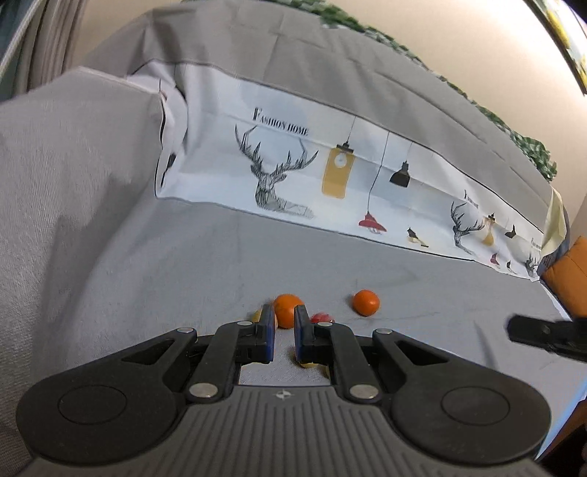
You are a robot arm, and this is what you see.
**Compute the depth of the surface at (299,86) in camera coordinates. (Unit: metres) No need to be exact.**
0.51 m

**Which lies at the greater depth: the surface at (471,350) or the surface at (196,324)?**
the surface at (471,350)

**Give the depth of the surface at (430,96) relative to the camera. (Unit: metres) No need to be exact.**
0.57 m

**Checking: how far is the surface at (435,114) from my camera right now in metres? No need to be exact.**
0.58 m

**What is the direct line distance between the surface at (471,350) and the surface at (196,324) in metres? No need to be exact.**
0.42 m

**I'm wondering how far the surface at (378,352) is from the surface at (496,320). (Unit: metres) No need to be exact.**
0.59 m

**Checking: how far is the surface at (496,320) from my camera right now in metres? No need to be exact.**
0.46 m

